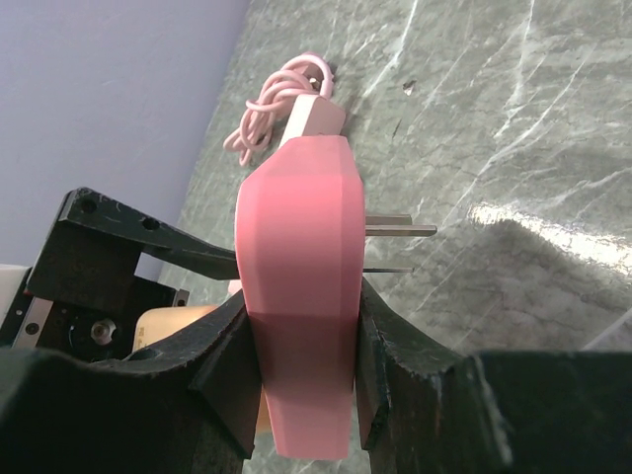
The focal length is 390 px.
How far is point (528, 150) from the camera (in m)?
0.213
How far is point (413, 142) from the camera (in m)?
0.286
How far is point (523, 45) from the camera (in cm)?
23.0
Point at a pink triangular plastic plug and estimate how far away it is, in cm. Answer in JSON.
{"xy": [301, 286], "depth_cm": 9.5}
